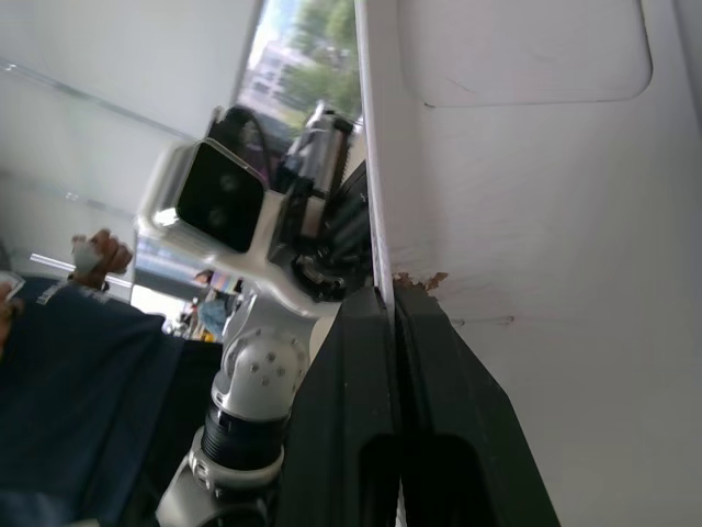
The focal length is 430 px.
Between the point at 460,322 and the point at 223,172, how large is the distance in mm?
121

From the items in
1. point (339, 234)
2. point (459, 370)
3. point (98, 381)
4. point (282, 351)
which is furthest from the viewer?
point (98, 381)

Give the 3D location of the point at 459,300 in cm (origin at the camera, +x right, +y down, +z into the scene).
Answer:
(2.8, 0.9, 10.8)

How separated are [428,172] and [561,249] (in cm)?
4.0

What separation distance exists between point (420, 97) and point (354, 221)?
70mm

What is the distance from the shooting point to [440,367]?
0.218ft

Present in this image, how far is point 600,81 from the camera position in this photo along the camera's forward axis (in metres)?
0.129

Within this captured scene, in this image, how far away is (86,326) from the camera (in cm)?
95.6

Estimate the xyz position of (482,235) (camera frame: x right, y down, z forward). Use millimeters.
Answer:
(35, -7, 111)

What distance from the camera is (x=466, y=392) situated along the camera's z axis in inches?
2.50

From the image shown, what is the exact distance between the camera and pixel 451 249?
0.110 meters

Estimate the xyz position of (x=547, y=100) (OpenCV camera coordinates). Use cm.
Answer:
(5.8, -4.7, 12.3)

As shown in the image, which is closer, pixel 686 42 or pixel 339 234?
pixel 686 42

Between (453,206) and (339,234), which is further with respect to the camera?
(339,234)

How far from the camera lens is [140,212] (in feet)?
0.572

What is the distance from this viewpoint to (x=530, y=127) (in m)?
0.120

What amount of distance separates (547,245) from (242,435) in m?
0.236

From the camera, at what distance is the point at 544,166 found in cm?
11.7

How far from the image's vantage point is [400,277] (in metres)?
0.107

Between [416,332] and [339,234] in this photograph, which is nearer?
[416,332]

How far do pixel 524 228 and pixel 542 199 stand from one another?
0.010 m

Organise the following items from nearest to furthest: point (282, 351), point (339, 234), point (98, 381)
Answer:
point (339, 234) < point (282, 351) < point (98, 381)

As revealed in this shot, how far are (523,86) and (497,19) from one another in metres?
0.023
